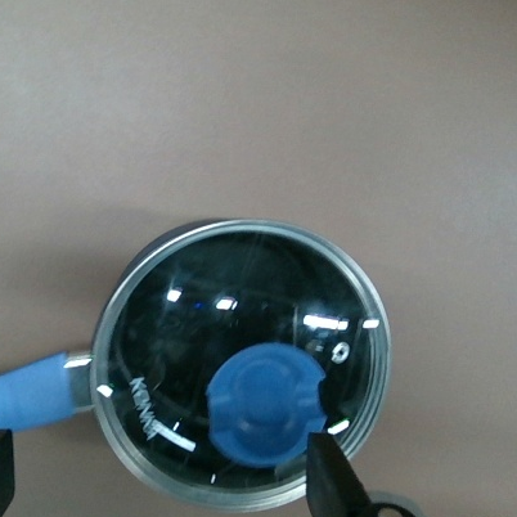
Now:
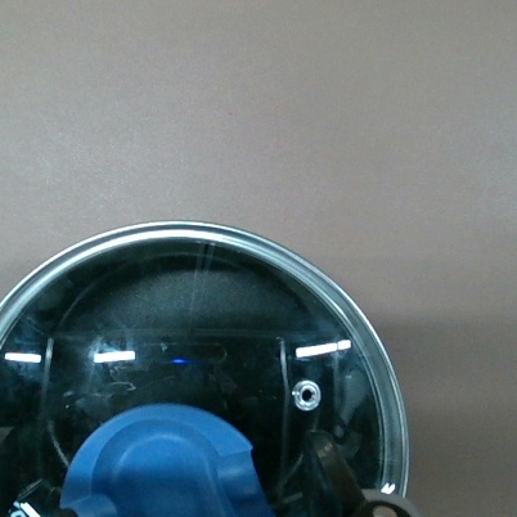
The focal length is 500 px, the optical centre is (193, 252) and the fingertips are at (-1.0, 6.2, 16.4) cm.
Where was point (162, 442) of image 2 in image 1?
[266, 366]
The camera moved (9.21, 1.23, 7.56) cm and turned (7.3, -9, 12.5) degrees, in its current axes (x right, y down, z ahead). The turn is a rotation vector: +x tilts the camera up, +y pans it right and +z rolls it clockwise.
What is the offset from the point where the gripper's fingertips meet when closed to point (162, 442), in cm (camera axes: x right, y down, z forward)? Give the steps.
In image 1: (266, 366)
Lens distortion: small
Without the rotation = (266, 366) rotated by (-7.3, 9, -12.5) degrees = (385, 412)
Disparity in x = 385 - 162 = 223 px
Pixels from centre = 385 - 193 = 192 px
Depth = (focal length * move right - pixels from centre * move ahead) / disparity = (500 * 9.21 - 192 * 7.56) / 223 = (4605 - 1451.52) / 223 = 3153.48 / 223 = 14.1 cm
Right of the camera = (x - centre x) * depth / focal length = (162 - 193) * 14.1 / 500 = -0.9 cm
Down from the camera = (y - centre y) * depth / focal length = (442 - 252) * 14.1 / 500 = 5.4 cm
Offset = (right, down, depth) - fingertips = (-0.9, 5.4, 14.1) - (-1.0, 6.2, 16.4) = (0.1, -0.8, -2.3) cm
Between the fingers? maybe
